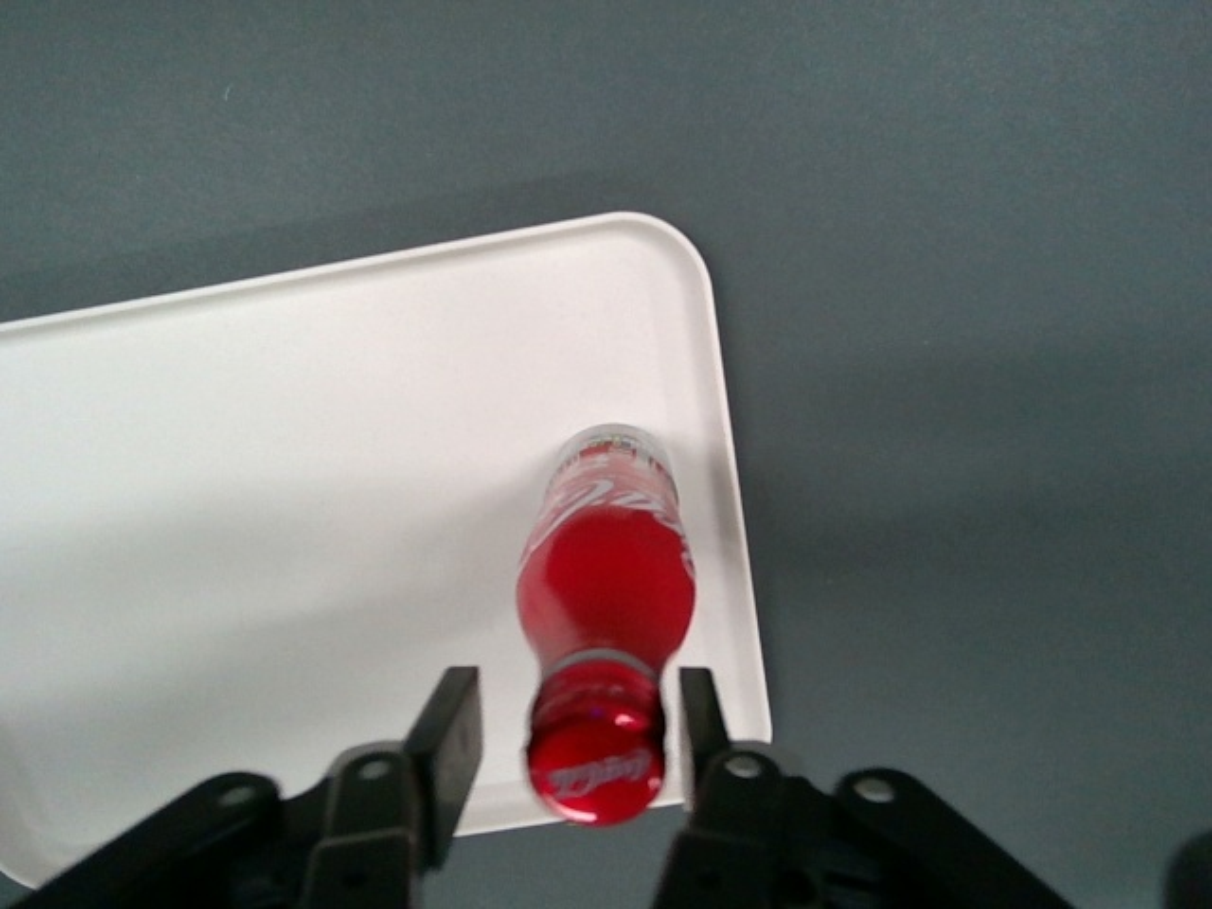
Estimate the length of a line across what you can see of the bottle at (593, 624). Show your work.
Real size ≈ 4.1 cm
Edges: (521, 624), (688, 624)
Apparent size = 688 - 521 = 167 px
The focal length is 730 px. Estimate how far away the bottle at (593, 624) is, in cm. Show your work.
Depth = focal length * real size / apparent size = 730 * 4.1 / 167 = 17.9 cm
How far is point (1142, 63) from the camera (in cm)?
27.9
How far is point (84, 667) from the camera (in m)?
0.331
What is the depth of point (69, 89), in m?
0.274
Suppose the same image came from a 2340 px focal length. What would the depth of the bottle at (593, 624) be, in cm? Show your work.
Depth = focal length * real size / apparent size = 2340 * 4.1 / 167 = 57.4 cm
